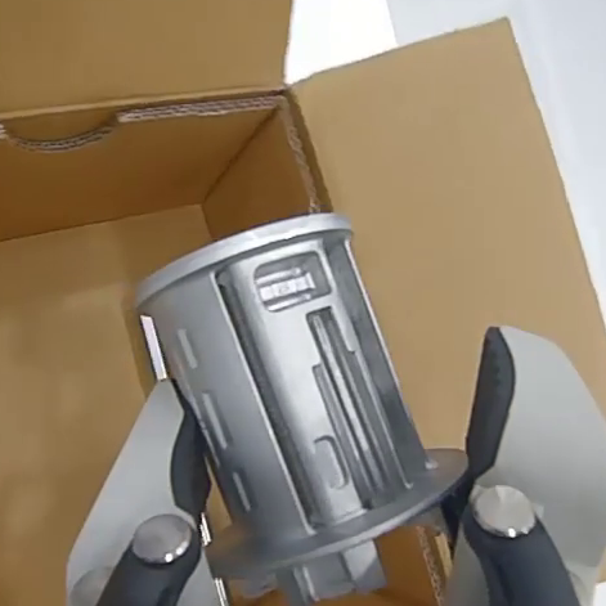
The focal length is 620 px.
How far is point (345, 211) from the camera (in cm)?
32.4
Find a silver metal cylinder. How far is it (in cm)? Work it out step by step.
Pixel: (283, 368)
Edges: (255, 227), (363, 589)
Span in the image = sqrt((363 - 255)**2 + (589 - 227)**2) = 378 px
True span ~ 6.4 cm
Distance = focal length * true span / span in the image = 620 * 6.4 / 378 = 10.5 cm
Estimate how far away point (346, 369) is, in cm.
10.9
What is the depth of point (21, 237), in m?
0.389
